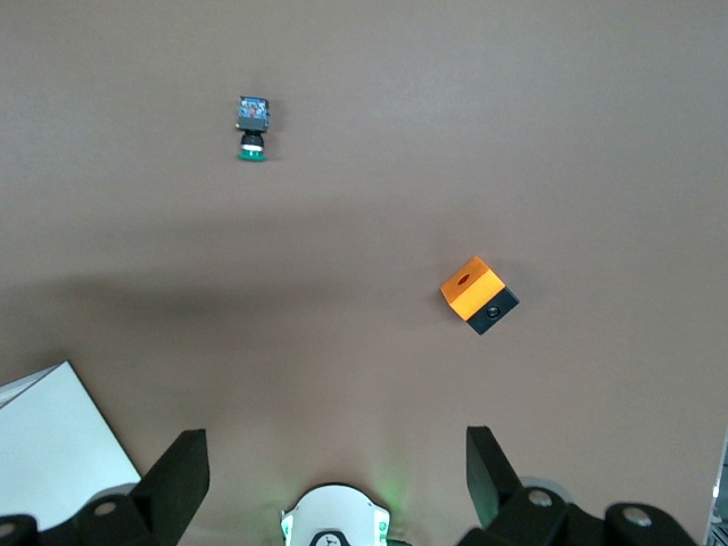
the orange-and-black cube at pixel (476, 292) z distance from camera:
0.585m
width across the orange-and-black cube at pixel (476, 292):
0.089m
